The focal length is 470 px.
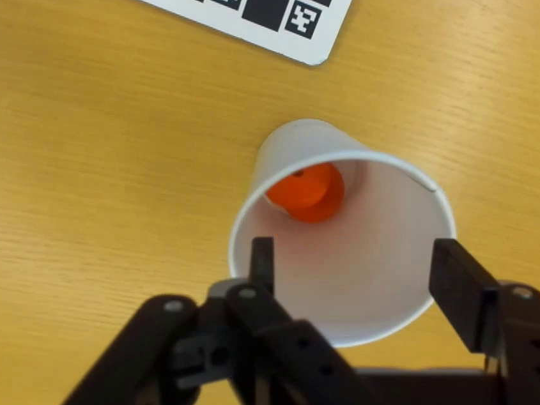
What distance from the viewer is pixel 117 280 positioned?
306 millimetres

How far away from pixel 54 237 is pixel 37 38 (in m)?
0.118

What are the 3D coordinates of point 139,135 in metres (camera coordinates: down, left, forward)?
(-0.038, 0.074, 0.266)

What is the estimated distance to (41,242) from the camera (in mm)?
290

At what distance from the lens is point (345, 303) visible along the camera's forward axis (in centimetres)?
21.8

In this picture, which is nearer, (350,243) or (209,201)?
(350,243)

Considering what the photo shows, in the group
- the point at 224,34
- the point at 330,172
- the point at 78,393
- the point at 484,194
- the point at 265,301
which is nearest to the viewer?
the point at 78,393

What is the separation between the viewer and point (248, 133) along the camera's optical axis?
27.1cm

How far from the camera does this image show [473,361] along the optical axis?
0.358m

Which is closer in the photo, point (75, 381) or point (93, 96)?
point (93, 96)

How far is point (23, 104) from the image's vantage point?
25.5cm

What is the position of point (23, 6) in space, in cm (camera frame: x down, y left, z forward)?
(-9.9, 12.4, 23.5)

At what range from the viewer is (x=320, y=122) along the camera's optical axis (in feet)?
0.857

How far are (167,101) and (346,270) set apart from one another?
13.4 cm

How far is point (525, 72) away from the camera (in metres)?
0.267

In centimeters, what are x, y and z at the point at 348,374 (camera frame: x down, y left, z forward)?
(3.2, -1.4, 8.6)

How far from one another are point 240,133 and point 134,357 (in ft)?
0.617

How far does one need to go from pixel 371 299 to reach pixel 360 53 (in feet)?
0.435

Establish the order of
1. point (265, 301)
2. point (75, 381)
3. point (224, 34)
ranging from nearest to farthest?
point (265, 301) < point (224, 34) < point (75, 381)

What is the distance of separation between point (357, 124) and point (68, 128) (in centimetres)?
16.4

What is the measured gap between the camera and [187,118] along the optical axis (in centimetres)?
26.4

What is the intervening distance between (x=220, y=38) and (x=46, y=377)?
26.6 cm

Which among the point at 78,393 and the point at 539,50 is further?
the point at 539,50
